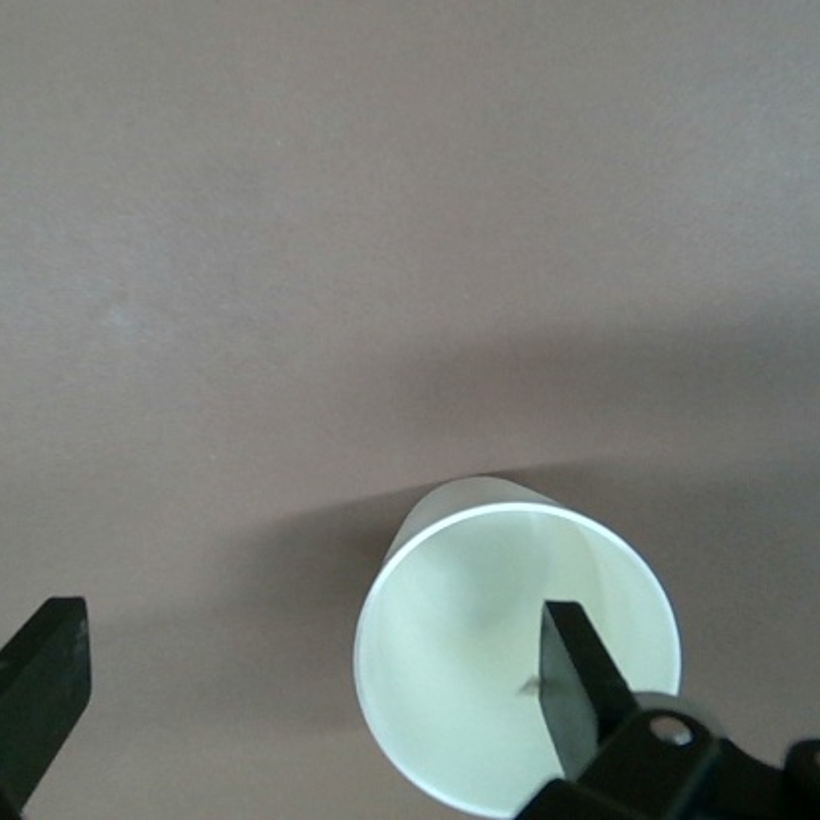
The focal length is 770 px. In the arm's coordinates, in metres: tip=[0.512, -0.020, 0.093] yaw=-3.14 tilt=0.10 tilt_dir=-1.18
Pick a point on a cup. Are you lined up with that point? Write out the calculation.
Cup: pixel (486, 547)
Spot straight below the gripper: (344, 534)
Offset right in the picture: about 0.048 m
Offset up in the picture: about -0.004 m
Picture right, in the arm's axes = (cos(yaw), sin(yaw)) = (cos(-3.14), sin(-3.14)) = (-1.000, -0.002)
Picture up, in the arm's axes = (-sin(yaw), cos(yaw)) = (0.002, -1.000)
Move = offset right * picture right + offset up * picture up = 0.048 * (-1.000, -0.002) + (-0.004) * (0.002, -1.000) = (-0.048, 0.004) m
Goal = tip + move = (0.512, -0.020) + (-0.048, 0.004) = (0.464, -0.016) m
Length of the move = sqrt((-0.048)^2 + 0.004^2) = 0.048 m
Lined up (within 0.02 m)? 0.048 >= 0.02, so no
